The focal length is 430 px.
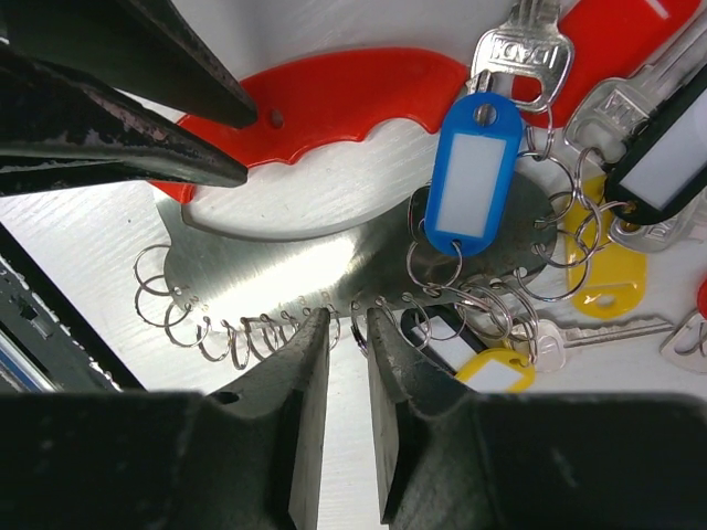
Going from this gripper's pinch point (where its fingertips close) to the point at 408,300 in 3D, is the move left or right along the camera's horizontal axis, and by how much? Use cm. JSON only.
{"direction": "right", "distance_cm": 2.1}

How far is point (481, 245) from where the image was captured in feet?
0.436

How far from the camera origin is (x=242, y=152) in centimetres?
14.4

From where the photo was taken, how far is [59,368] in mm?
237

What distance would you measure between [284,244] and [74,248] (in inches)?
4.14

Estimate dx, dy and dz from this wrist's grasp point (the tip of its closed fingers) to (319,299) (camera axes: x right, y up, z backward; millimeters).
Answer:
(-11, 4, -20)

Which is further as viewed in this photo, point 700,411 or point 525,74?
point 525,74

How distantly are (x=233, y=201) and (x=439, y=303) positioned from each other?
0.084m

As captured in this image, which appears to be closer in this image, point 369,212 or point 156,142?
point 156,142

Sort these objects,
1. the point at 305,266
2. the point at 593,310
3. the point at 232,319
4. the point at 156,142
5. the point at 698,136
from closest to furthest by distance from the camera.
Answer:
1. the point at 156,142
2. the point at 698,136
3. the point at 593,310
4. the point at 305,266
5. the point at 232,319

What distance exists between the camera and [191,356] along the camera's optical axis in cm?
20.7

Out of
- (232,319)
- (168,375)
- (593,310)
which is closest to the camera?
(593,310)

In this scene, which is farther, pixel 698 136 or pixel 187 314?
pixel 187 314

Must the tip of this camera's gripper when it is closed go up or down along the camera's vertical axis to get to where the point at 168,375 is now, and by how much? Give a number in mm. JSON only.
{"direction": "down", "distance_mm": 39}

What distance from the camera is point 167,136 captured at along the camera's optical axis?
0.303 feet

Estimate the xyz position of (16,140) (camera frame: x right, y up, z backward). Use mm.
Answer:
(-49, 18, -62)

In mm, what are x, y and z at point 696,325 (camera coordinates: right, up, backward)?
(109, -19, -136)

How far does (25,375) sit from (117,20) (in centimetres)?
24.7

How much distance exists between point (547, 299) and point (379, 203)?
0.214 feet

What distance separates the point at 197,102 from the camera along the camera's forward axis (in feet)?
0.388

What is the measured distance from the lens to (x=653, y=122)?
0.362ft

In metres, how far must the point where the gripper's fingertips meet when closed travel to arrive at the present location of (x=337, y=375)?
0.049

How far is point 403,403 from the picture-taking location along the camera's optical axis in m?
0.069

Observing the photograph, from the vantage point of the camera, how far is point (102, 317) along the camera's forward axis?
0.211m

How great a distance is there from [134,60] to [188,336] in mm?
133

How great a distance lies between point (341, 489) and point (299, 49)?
208 mm

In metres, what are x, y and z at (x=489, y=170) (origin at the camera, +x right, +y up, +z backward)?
(0.039, 0.027, -0.122)
